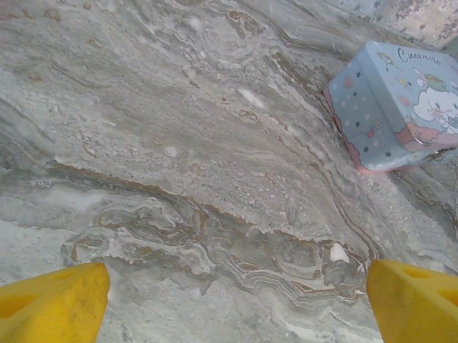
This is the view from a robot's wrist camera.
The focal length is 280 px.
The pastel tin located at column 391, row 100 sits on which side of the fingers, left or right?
Right.
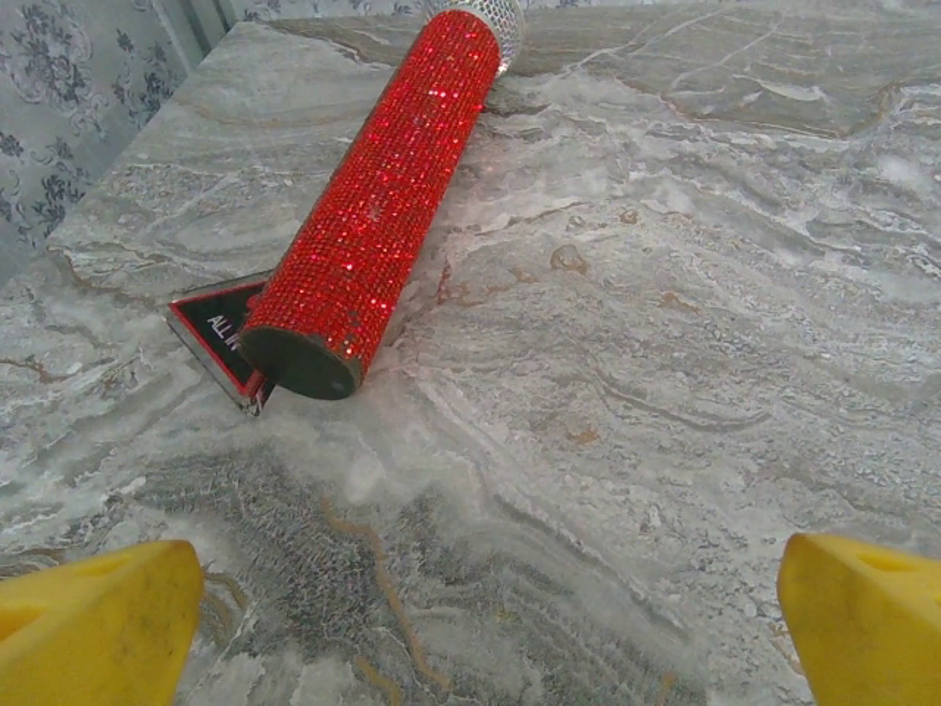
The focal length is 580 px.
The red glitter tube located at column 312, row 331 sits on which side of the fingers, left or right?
Left.
